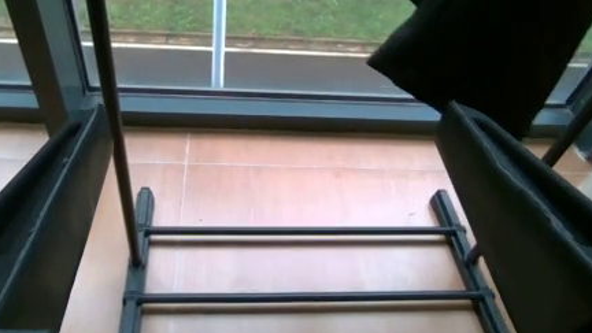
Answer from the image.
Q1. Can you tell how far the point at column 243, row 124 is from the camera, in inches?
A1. 51.8 inches

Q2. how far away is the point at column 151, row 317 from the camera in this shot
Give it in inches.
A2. 35.1 inches

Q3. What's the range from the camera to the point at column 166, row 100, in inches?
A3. 50.7 inches

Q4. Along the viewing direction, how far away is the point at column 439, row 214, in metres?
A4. 1.199 metres

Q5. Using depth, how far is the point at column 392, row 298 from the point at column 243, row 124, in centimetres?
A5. 62.8 centimetres

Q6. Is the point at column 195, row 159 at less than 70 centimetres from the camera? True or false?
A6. False

